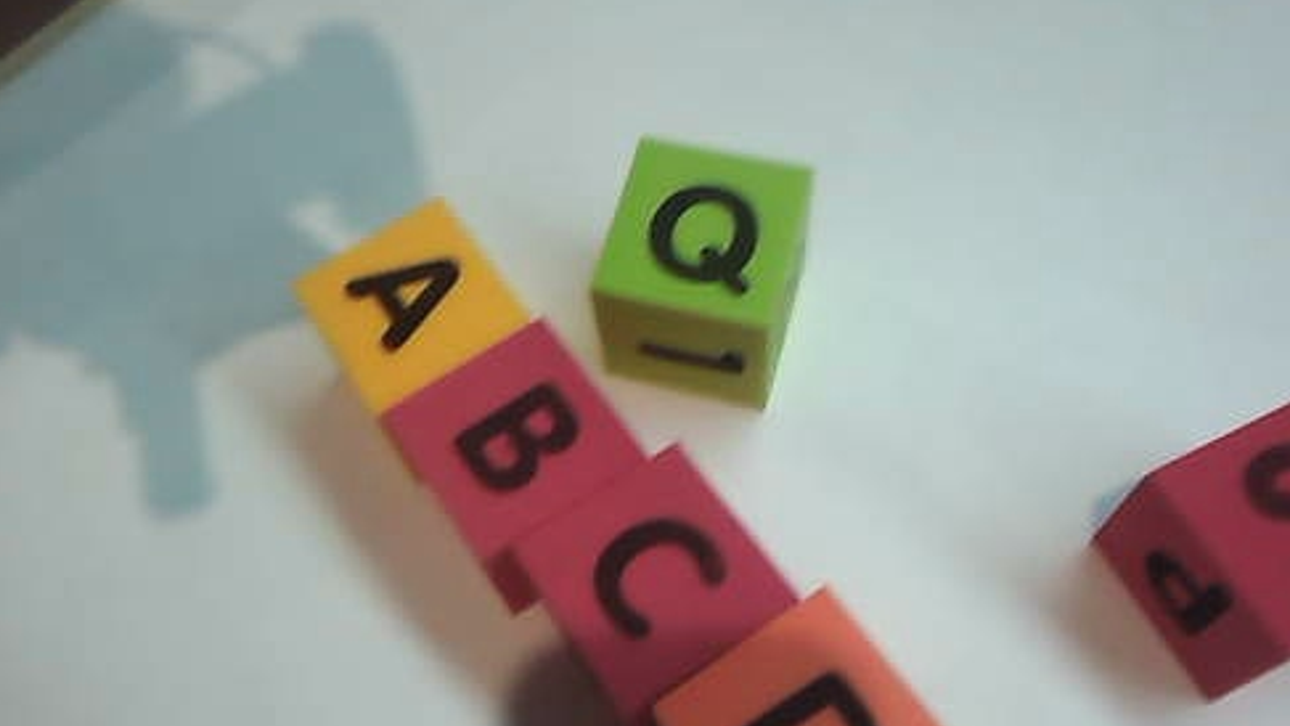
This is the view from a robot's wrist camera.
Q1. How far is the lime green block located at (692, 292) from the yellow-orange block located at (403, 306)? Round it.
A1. 3 in.

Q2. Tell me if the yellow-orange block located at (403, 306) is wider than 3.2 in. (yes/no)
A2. No.

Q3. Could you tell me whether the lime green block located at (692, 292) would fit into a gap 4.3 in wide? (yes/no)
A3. Yes.

